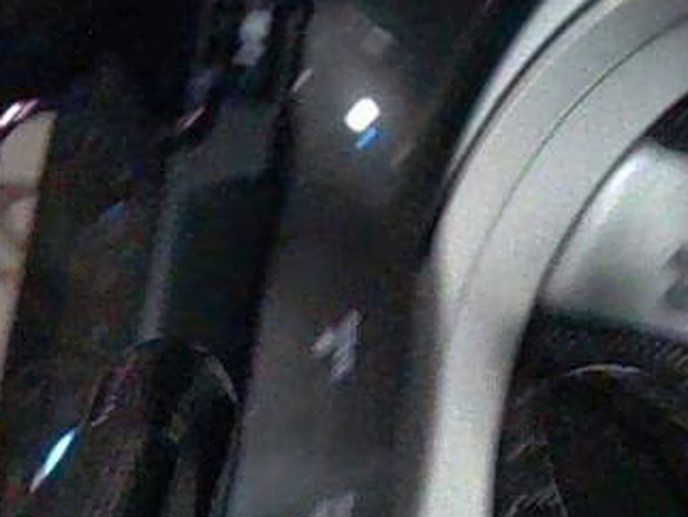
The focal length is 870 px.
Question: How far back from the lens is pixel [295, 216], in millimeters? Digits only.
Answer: 381

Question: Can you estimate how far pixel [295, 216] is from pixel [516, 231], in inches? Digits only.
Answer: 4.2

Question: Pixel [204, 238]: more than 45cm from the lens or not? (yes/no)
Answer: No.

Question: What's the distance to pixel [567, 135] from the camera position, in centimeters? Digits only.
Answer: 40.4

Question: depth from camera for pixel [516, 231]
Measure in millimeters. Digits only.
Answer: 413

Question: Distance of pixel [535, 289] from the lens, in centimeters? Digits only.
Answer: 41.6

